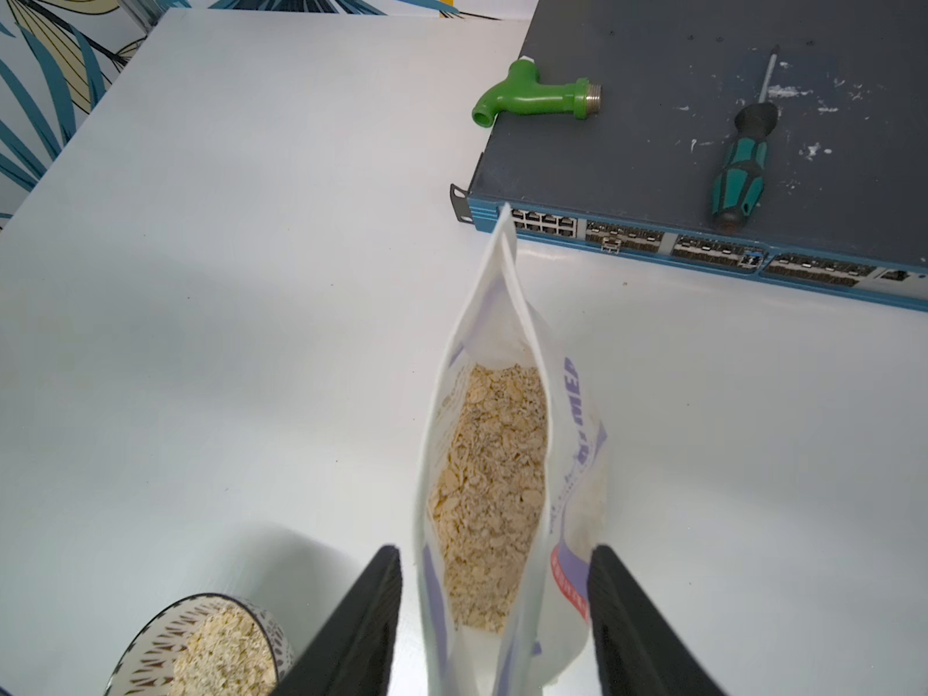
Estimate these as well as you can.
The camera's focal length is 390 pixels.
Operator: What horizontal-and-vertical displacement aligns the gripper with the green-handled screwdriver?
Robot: right by 15.9 cm, then up by 6.0 cm
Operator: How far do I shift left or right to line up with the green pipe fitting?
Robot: right by 1.9 cm
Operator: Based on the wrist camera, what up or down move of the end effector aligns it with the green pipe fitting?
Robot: up by 11.4 cm
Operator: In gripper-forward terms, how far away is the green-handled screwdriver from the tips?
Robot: 21.0 cm
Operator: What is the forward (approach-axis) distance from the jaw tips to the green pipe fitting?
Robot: 31.6 cm
